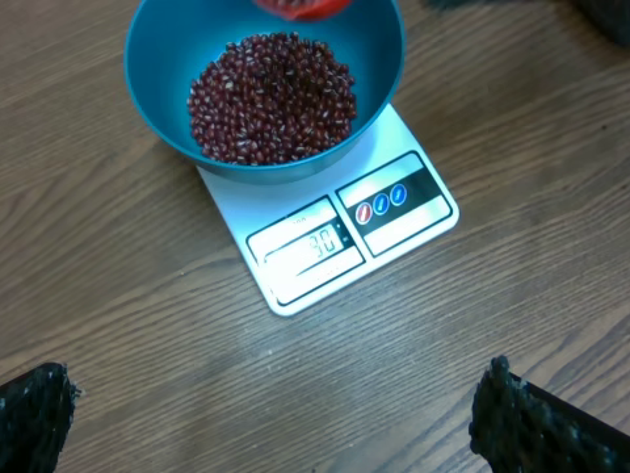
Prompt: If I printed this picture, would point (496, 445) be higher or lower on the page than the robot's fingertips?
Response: lower

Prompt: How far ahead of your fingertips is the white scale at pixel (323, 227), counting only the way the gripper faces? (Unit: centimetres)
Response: 20.4 cm

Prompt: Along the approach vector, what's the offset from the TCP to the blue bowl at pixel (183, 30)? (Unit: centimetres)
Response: 25.9 cm

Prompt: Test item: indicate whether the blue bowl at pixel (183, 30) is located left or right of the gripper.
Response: left

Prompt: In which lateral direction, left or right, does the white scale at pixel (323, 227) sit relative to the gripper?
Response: right

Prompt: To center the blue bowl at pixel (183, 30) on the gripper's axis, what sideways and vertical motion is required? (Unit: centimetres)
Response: 6.7 cm left; 7.1 cm up

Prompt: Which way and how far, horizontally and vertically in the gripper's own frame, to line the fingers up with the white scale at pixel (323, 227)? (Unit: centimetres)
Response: 3.1 cm right; 5.5 cm down

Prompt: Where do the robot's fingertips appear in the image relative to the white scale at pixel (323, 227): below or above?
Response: below

